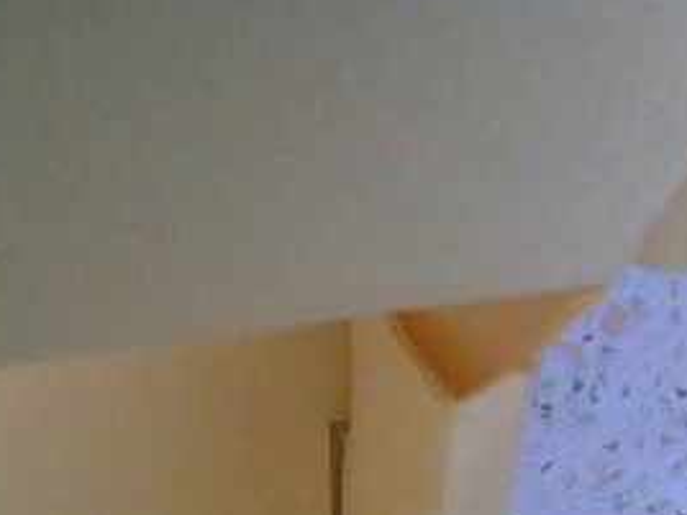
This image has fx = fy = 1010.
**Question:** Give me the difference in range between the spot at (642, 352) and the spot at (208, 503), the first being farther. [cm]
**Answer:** by 2.5 centimeters

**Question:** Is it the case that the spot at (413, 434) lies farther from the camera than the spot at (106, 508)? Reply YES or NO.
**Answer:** NO

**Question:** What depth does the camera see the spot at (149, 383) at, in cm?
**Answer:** Around 9.1 centimeters.

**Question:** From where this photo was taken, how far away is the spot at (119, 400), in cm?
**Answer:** Somewhere near 9.1 centimeters.

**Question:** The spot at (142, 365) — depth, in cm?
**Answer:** Its depth is about 9.1 centimeters.

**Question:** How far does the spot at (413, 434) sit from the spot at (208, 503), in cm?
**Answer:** My estimate is 3.3 centimeters.

